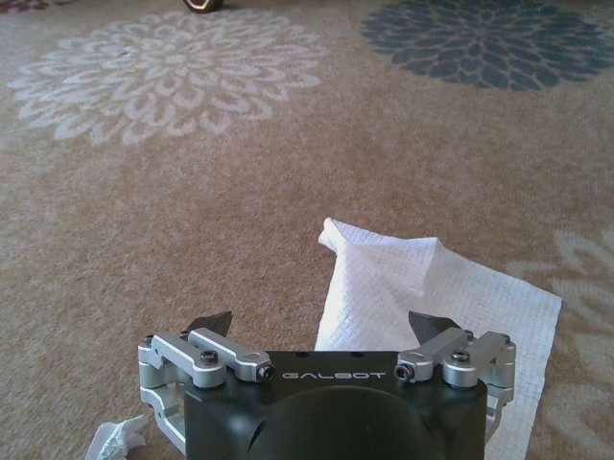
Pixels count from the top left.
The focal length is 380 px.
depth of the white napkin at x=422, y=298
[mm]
260 millimeters or so.
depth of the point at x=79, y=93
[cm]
It's about 48.4 centimeters away.
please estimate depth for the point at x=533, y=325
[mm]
Around 249 millimeters.
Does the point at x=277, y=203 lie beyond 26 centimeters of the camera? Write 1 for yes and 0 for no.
1
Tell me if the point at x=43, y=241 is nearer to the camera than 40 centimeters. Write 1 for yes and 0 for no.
1
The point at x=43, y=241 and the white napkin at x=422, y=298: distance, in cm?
Best guess: 31.2 centimeters.
